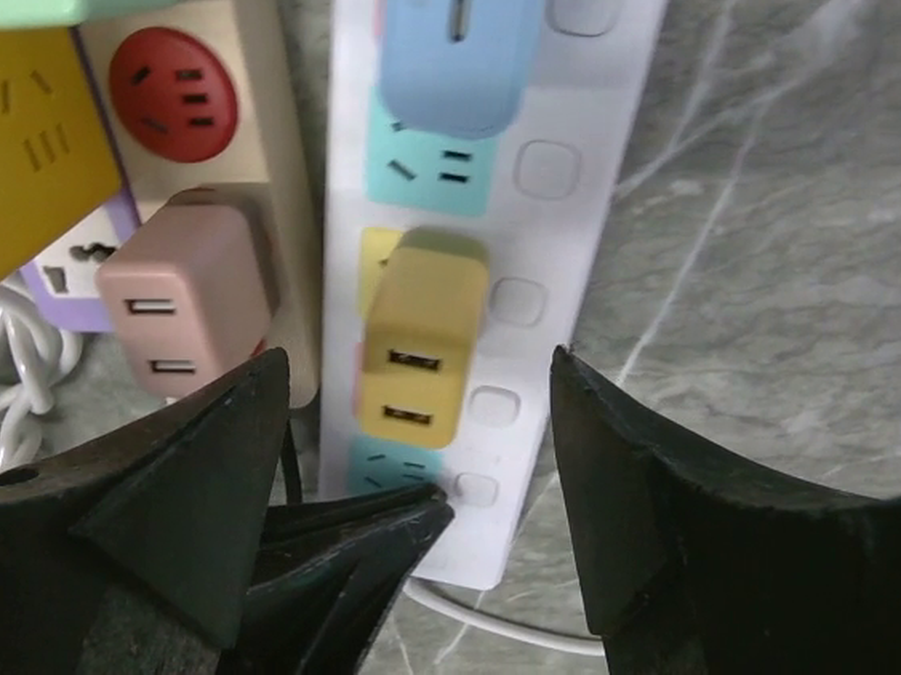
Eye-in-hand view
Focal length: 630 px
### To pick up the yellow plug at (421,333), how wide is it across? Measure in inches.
1.0 in

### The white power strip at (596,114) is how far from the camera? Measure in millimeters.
157 mm

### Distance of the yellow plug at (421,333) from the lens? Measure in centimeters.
14.4 cm

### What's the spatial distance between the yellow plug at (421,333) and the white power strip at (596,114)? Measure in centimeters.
7.0 cm

